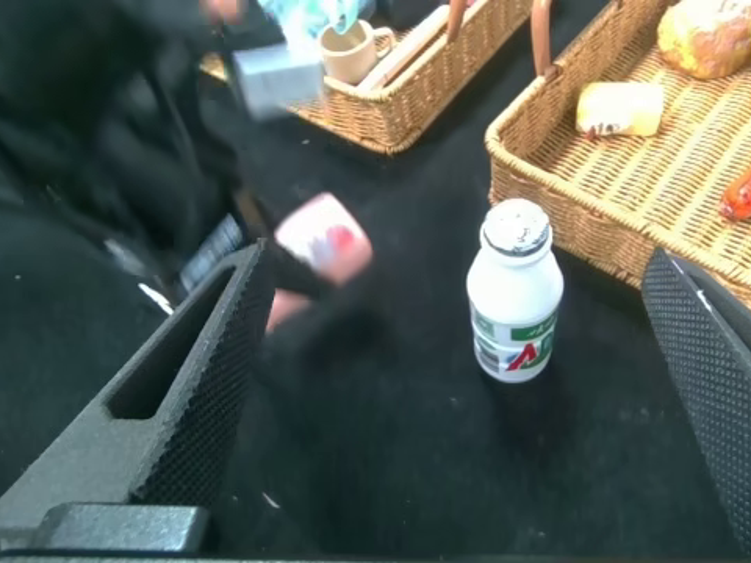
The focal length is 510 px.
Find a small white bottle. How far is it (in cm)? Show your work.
Position in the image: (517, 313)
Endpoints: (467, 291), (562, 291)
Apparent span = 562 − 467 = 95 px
Physical span ≈ 5.0 cm
Depth = focal length × physical span ÷ apparent span = 510 × 5.0 ÷ 95 = 26.8 cm
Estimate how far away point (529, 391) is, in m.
0.339
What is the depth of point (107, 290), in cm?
43.8
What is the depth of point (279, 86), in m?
0.236
